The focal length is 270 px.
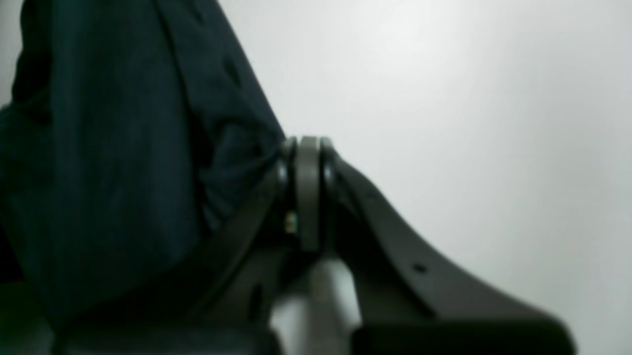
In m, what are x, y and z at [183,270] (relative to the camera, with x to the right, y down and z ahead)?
(-0.029, 0.020, 0.058)

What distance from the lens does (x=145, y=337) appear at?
35 mm

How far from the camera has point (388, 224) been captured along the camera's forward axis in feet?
0.234

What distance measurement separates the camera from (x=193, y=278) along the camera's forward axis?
0.055 meters

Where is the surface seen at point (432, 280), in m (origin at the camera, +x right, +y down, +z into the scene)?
(0.023, 0.021, 0.054)

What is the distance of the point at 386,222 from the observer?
0.237ft

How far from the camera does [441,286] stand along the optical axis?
2.07 inches

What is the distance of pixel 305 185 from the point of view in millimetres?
94

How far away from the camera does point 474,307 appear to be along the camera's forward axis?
4.8 centimetres

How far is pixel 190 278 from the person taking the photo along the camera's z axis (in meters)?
0.055

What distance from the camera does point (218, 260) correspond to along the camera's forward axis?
0.199ft
